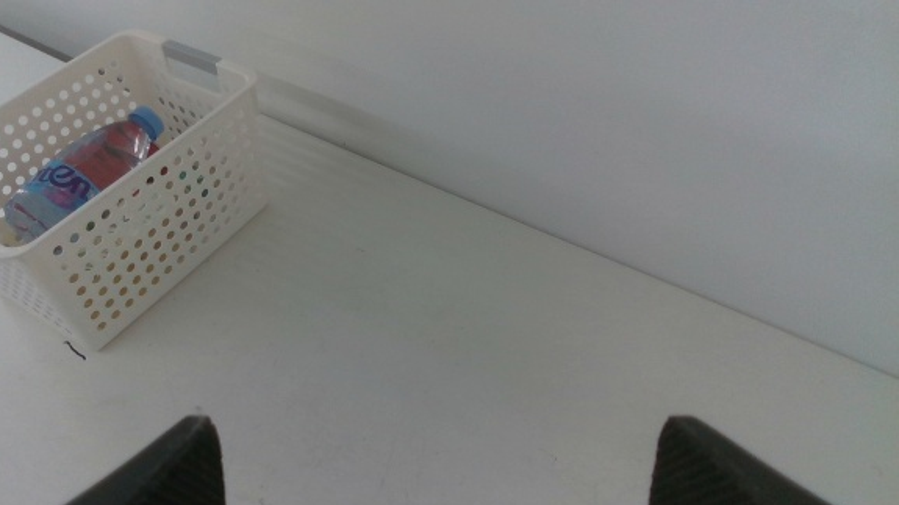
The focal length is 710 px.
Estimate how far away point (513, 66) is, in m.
0.601
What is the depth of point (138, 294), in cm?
63.1
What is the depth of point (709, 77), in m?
0.503
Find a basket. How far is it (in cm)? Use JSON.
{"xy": [97, 268], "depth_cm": 56.8}
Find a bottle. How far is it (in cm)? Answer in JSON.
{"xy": [111, 149], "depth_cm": 63.2}
